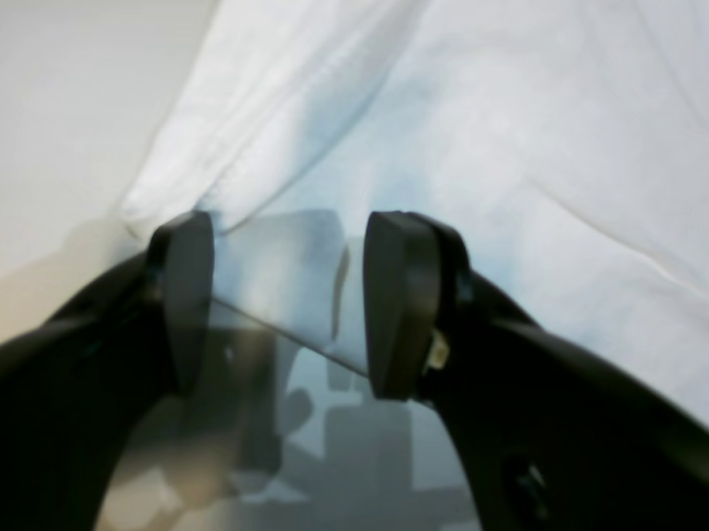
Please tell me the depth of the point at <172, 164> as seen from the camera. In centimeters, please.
Approximately 11.0 centimeters.
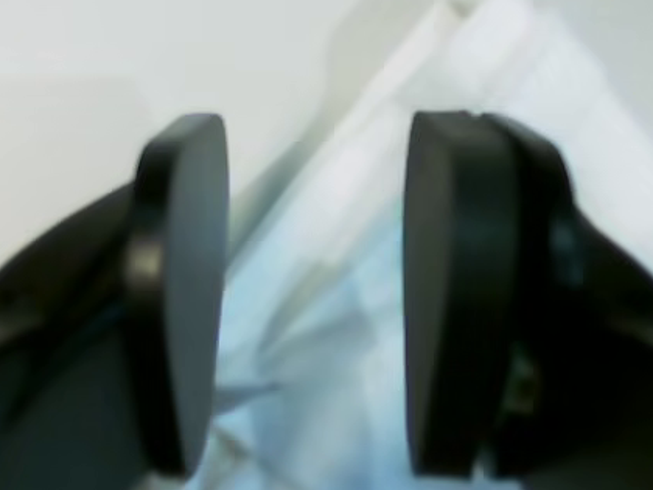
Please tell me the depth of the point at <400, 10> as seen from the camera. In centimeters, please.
Approximately 18.2 centimeters.
